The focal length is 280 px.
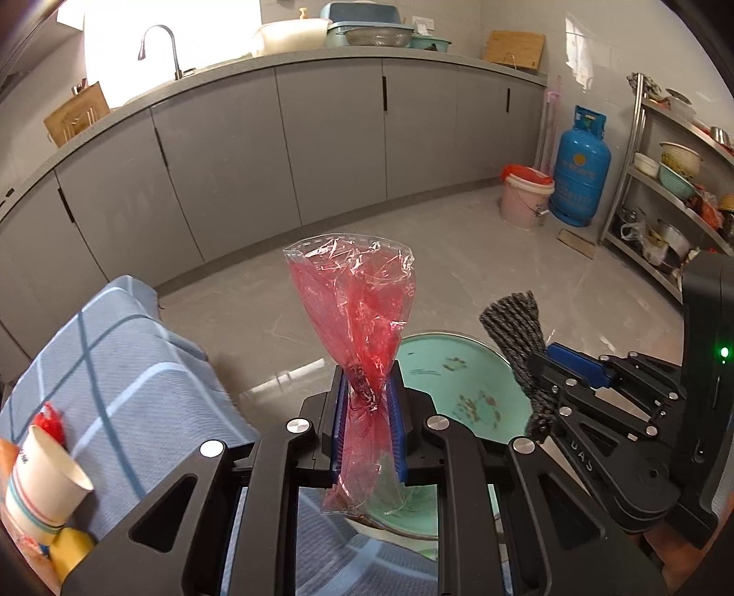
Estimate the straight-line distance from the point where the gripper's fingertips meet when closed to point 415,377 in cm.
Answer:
26.3

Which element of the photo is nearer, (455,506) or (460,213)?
(455,506)

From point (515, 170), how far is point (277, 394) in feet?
4.445

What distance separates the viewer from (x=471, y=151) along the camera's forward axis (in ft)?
4.136

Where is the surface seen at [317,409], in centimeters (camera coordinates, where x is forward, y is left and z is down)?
(8.6, 1.5, 3.5)

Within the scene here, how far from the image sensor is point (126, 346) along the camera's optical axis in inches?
7.95

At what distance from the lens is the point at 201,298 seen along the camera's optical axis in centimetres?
96.9

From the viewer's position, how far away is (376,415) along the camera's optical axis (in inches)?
4.10

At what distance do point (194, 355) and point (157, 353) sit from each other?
0.070 m

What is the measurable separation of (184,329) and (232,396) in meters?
0.364

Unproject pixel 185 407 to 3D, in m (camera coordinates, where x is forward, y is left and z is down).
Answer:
(0.168, 0.131, 0.078)

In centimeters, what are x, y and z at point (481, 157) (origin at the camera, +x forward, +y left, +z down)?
(131.9, -64.7, -79.0)

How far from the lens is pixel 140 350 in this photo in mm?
200

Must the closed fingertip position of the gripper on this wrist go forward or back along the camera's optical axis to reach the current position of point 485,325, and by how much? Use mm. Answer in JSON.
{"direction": "forward", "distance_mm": 78}

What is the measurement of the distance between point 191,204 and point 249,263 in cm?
35.6

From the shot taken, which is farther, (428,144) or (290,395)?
(428,144)

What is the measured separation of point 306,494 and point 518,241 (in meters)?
1.284

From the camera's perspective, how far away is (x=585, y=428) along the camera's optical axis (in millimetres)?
92

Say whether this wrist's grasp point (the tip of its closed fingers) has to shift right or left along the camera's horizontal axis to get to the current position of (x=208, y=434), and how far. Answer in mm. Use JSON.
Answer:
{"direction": "left", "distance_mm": 105}

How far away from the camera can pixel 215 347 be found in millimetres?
814

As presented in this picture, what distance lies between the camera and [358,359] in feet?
0.323

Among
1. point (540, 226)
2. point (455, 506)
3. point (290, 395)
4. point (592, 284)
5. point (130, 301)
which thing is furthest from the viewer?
point (540, 226)

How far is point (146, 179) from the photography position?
670mm

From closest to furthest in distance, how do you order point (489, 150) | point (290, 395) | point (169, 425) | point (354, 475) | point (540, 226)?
point (354, 475) < point (169, 425) < point (290, 395) < point (540, 226) < point (489, 150)

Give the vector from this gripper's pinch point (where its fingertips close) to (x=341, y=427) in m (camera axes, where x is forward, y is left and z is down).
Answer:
(-0.050, 0.006, 0.004)

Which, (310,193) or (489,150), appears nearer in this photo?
(310,193)

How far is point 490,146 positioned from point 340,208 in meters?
0.938
